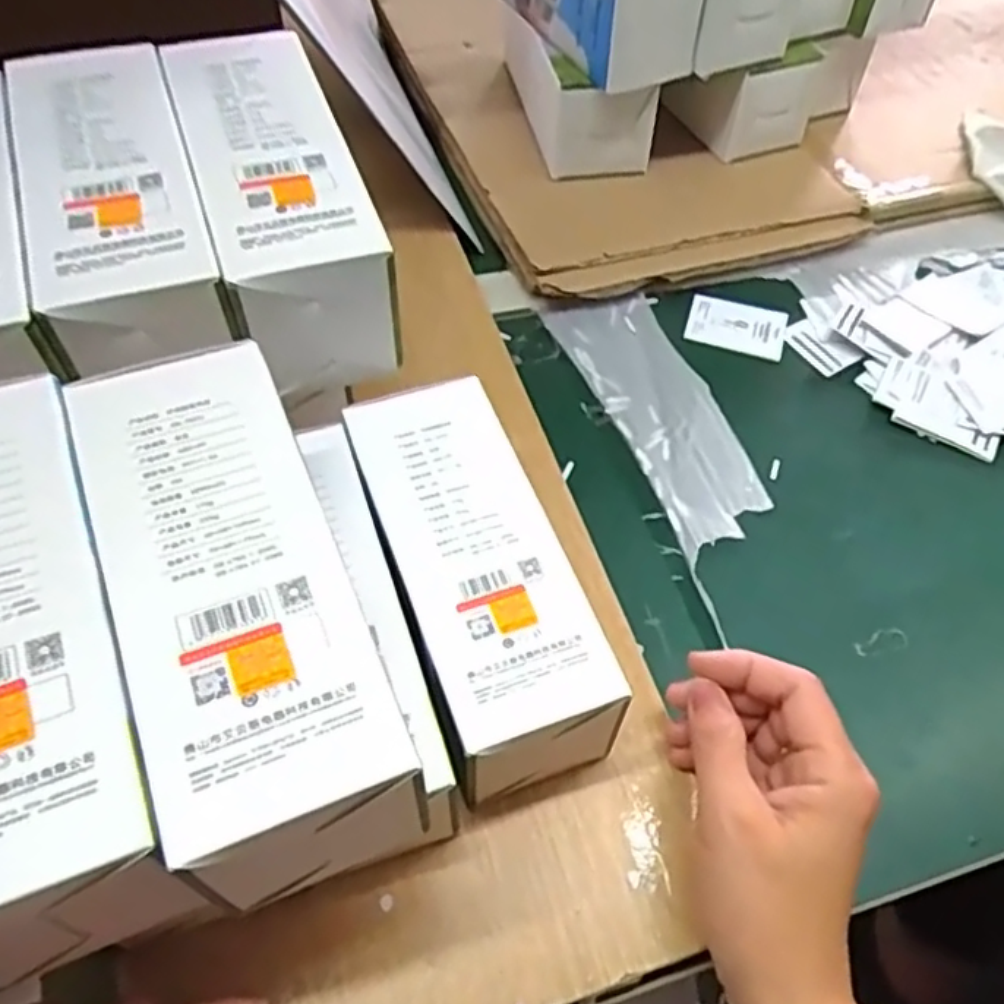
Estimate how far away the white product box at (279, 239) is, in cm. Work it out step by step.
Edge pixels: (237, 38), (345, 387)
Real span ~ 18.3 cm
Span in pixels = sqrt((345 - 237)**2 + (387 - 38)**2) = 365 px
Focal length ~ 830 px
Depth = focal length * real span / span in pixels = 830 * 18.3 / 365 = 41.6 cm
